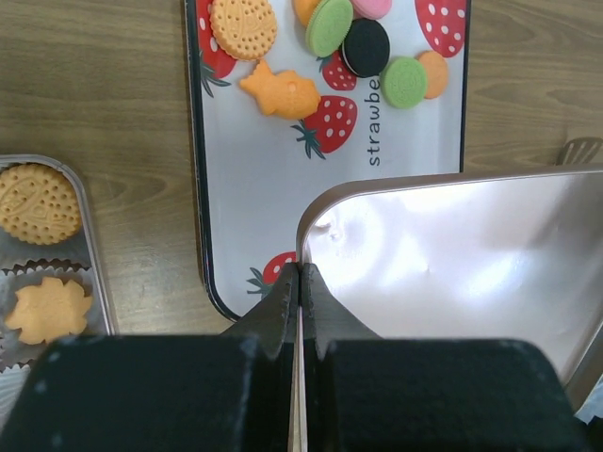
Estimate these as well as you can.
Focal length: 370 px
What's the depth of the surface at x=296, y=181 in this frame? Report lengths in centimeters.
30.2
is the surface at x=529, y=43 further away than 100 cm from cam
Write 1 for yes and 0 for no.
0
Depth comparison between the surface at x=15, y=368 and the surface at x=234, y=153: which is farther?
surface at x=234, y=153
Does the camera see the surface at x=91, y=314 at a greater distance than the surface at x=561, y=260? Write 1 for yes and 0 for no.
1
i need the depth for the surface at x=170, y=173
Report lengths in centimeters.
25.8
Kindly provide the distance between the surface at x=296, y=181 and the surface at x=561, y=260. Report lengths in centimeters.
18.8
